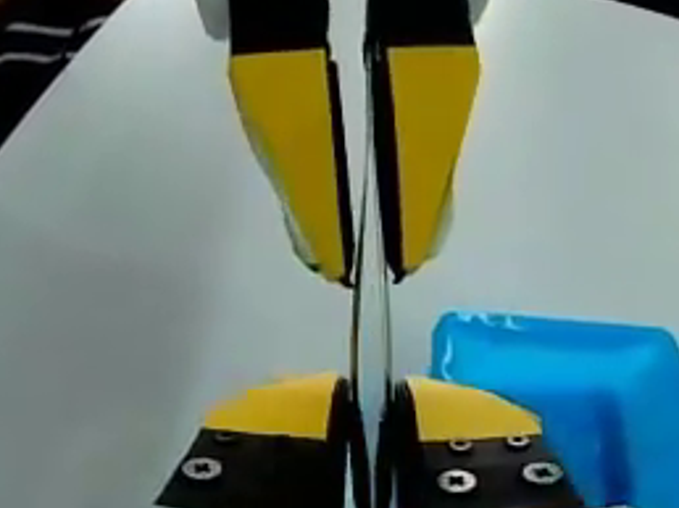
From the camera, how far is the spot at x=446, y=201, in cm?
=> Somewhere near 11.1 cm.
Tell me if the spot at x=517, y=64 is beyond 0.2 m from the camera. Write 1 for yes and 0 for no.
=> 1
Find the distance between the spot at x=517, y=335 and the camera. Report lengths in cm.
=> It's roughly 23.5 cm from the lens.
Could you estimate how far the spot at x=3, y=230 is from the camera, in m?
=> Its depth is about 0.283 m.
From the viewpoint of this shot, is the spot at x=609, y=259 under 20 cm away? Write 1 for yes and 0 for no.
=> 0
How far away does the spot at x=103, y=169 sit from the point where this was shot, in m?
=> 0.328 m from the camera.
